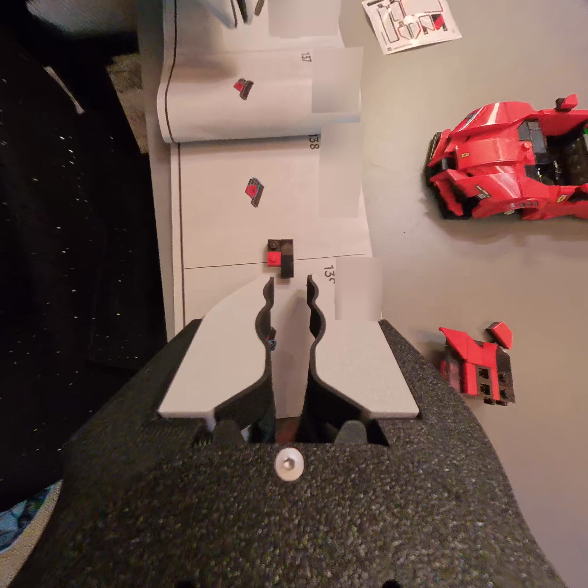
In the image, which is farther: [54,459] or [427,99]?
[427,99]

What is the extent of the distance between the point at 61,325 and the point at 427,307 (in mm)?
226

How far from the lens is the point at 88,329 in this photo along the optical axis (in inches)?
6.16

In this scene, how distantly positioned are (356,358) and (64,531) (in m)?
0.073

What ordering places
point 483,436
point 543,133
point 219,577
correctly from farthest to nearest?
1. point 543,133
2. point 483,436
3. point 219,577

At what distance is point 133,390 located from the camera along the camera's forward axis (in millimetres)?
68

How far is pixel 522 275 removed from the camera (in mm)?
160

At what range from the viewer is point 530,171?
146 mm

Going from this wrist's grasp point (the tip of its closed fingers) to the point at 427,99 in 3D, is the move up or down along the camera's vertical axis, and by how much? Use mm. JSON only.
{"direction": "up", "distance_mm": 135}

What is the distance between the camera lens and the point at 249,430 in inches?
5.44

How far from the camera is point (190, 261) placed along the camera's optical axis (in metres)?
0.155

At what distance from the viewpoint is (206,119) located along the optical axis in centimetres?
15.4

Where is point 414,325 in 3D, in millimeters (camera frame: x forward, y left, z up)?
(153, -74, -20)

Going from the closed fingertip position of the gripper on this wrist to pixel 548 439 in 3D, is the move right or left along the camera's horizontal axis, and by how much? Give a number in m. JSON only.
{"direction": "right", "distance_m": 0.148}

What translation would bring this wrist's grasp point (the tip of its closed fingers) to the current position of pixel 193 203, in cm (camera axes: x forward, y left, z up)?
(1.7, 6.4, 5.1)

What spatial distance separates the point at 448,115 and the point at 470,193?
0.077 metres

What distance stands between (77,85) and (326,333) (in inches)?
12.98

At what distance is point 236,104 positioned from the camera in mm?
154

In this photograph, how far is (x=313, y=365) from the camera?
76 mm

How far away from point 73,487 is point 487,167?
22.2 cm

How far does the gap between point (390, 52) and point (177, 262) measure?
0.736 feet

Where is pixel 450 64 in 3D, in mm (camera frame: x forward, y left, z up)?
(189, -120, 176)

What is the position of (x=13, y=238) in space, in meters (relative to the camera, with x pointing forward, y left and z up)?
(0.138, 0.157, 0.031)

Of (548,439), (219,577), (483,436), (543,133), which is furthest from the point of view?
(543,133)

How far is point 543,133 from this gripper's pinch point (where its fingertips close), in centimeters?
19.6

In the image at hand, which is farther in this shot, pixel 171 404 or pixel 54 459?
pixel 54 459
